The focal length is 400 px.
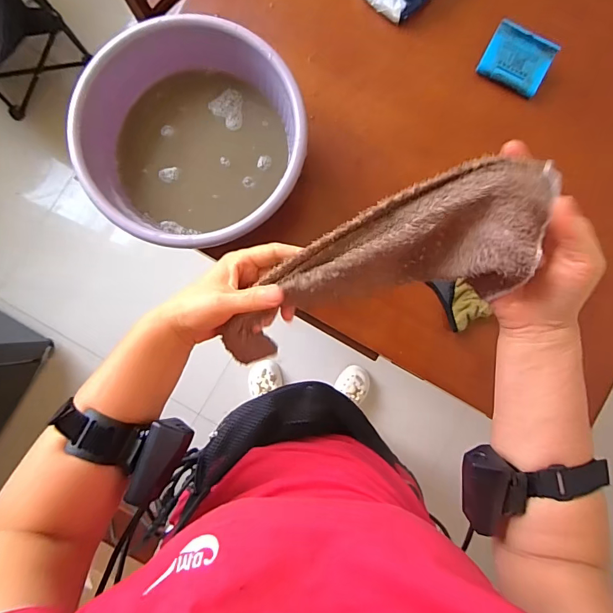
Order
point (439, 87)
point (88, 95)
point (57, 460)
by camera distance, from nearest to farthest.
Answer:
point (57, 460) → point (88, 95) → point (439, 87)

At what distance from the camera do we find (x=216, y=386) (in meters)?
1.33

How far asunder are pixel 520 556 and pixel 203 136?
0.62 m

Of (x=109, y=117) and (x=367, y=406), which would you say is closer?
(x=109, y=117)

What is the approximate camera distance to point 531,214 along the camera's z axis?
0.28 meters

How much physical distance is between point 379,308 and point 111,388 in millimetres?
391

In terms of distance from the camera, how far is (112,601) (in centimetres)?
21.0

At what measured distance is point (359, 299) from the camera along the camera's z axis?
615 millimetres

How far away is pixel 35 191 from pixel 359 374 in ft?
4.28

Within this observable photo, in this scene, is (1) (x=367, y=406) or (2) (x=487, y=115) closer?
(2) (x=487, y=115)

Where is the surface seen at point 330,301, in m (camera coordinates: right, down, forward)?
(0.039, -0.008, 0.624)

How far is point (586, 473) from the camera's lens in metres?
0.33

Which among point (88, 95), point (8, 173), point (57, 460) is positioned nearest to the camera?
point (57, 460)

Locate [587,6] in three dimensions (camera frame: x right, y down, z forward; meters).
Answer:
(0.457, -0.485, 0.631)

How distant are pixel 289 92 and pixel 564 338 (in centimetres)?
43.3

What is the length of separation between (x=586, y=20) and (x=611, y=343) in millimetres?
527

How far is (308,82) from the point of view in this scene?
0.63 m

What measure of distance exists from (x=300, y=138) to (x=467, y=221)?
0.29 metres

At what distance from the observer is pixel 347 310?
62.2 cm

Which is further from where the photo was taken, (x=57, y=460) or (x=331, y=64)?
(x=331, y=64)

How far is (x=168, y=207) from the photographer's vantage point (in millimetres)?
594

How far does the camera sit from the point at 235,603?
8.25 inches

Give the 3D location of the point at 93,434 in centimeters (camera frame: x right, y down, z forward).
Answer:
(-16.8, 10.1, 32.8)
